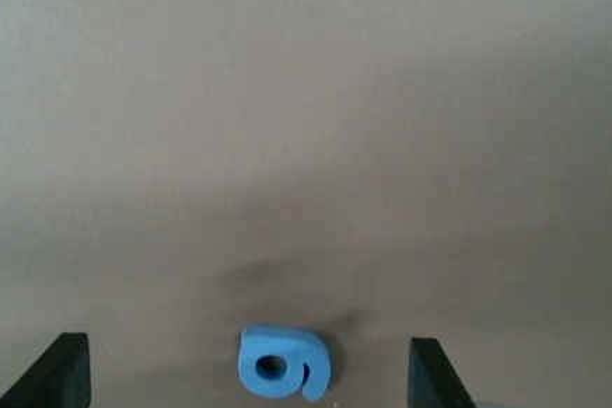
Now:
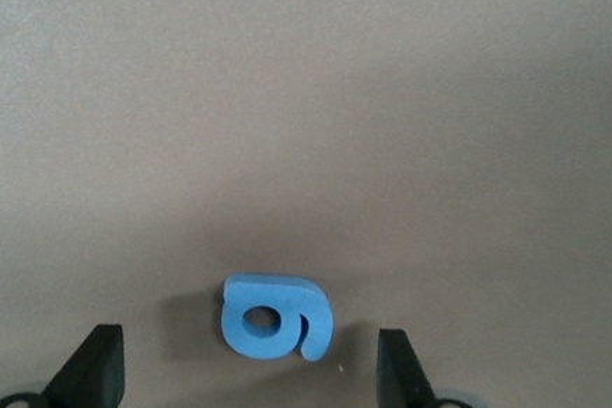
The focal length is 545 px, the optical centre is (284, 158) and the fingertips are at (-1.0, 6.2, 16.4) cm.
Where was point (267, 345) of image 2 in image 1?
[274, 386]
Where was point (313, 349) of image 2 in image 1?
[312, 391]
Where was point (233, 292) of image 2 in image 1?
[248, 342]
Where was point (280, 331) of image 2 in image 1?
[286, 376]
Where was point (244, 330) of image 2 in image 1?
[256, 373]
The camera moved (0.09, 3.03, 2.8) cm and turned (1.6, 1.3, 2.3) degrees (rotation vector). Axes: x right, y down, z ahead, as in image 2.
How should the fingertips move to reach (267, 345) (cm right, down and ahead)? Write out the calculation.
In image 1: (274, 386)
Lens distortion: small
Without the rotation = (274, 386) rotated by (-1.6, -1.3, -2.3) degrees = (271, 405)
Disparity in y = 405 − 345 = 60 px
Pixels from centre = 405 − 158 = 247 px
Depth = (focal length × move down − pixels from centre × move ahead) ÷ disparity = (545 × 3.03 − 247 × 2.8) ÷ 60 = (1651.35 − 691.6) ÷ 60 = 959.75 ÷ 60 = 16.0 cm
Right of the camera = (x − centre x) × depth ÷ focal length = (267 − 284) × 16.0 ÷ 545 = -0.5 cm
Down from the camera = (y − centre y) × depth ÷ focal length = (345 − 158) × 16.0 ÷ 545 = 5.5 cm
From the fingertips = (right, down, depth) − fingertips = (-0.5, 5.5, 16.0) − (-1.0, 6.2, 16.4) = (0.5, -0.7, -0.4) cm
If I closed now, would that point be between the fingertips? yes
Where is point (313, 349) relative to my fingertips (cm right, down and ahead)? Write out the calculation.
In image 1: (312, 391)
Lens distortion: small
Without the rotation = (312, 391) rotated by (-1.6, -1.3, -2.3) degrees = (310, 408)
Disparity in y = 408 − 349 = 59 px
Pixels from centre = 408 − 158 = 250 px
Depth = (focal length × move down − pixels from centre × move ahead) ÷ disparity = (545 × 3.03 − 250 × 2.8) ÷ 59 = (1651.35 − 700) ÷ 59 = 951.35 ÷ 59 = 16.1 cm
Right of the camera = (x − centre x) × depth ÷ focal length = (313 − 284) × 16.1 ÷ 545 = 0.9 cm
Down from the camera = (y − centre y) × depth ÷ focal length = (349 − 158) × 16.1 ÷ 545 = 5.6 cm
From the fingertips = (right, down, depth) − fingertips = (0.9, 5.6, 16.1) − (-1.0, 6.2, 16.4) = (1.9, -0.6, -0.3) cm
If I closed now, would that point be between the fingertips? yes
